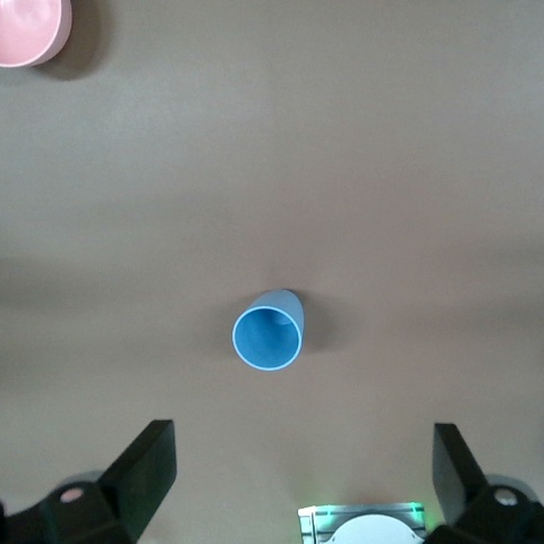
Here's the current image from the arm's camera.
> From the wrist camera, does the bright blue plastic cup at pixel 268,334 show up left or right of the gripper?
left
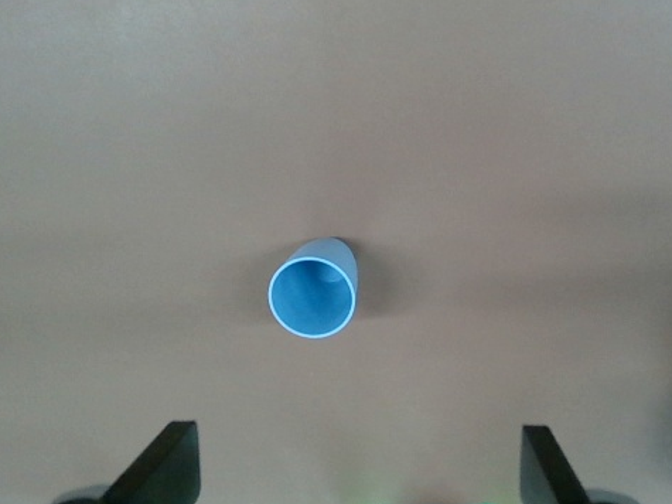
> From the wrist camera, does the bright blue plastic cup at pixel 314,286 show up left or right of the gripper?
left
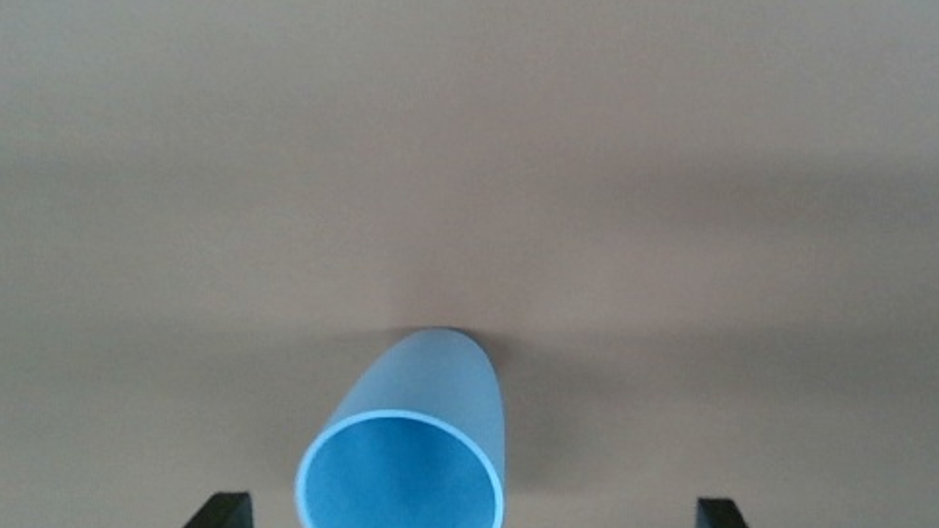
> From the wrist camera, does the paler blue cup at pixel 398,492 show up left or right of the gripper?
left
